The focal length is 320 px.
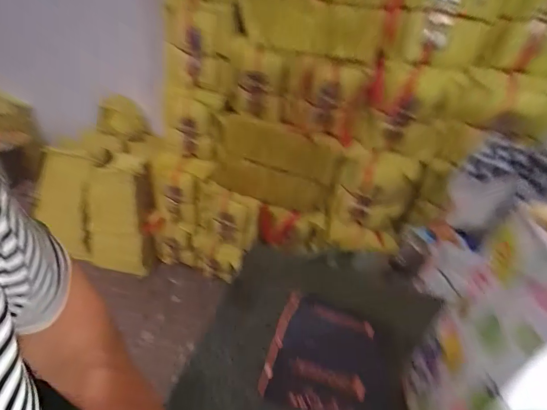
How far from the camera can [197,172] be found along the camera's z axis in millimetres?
1306

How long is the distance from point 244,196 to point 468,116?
0.736 m

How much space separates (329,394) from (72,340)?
268 millimetres

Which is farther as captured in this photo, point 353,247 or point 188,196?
point 188,196

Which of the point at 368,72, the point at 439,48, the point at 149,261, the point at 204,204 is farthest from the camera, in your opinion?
the point at 149,261

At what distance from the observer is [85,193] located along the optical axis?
1376 mm

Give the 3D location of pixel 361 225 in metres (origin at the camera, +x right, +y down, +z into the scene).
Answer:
(0.301, 0.070, 1.077)

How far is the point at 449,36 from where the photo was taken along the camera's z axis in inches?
30.26

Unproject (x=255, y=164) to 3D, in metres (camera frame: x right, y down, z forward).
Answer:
(-0.063, -0.141, 1.104)

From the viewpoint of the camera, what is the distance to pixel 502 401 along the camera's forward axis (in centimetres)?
21.8

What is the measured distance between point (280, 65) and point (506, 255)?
33.74 inches

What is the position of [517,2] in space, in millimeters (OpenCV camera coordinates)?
(614, -510, 796)

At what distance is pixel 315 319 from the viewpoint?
16.82 inches

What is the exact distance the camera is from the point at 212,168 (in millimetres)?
1266

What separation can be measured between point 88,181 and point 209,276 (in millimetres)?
663

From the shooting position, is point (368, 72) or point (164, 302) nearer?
point (368, 72)

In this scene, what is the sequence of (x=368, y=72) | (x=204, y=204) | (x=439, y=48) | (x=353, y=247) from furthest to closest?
1. (x=204, y=204)
2. (x=353, y=247)
3. (x=368, y=72)
4. (x=439, y=48)

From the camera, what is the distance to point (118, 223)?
1.391m

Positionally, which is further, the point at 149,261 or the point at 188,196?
the point at 149,261

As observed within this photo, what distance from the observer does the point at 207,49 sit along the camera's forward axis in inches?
41.41

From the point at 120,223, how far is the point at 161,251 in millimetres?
212

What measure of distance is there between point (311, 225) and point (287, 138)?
0.329m

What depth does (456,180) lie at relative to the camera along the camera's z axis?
0.840 metres
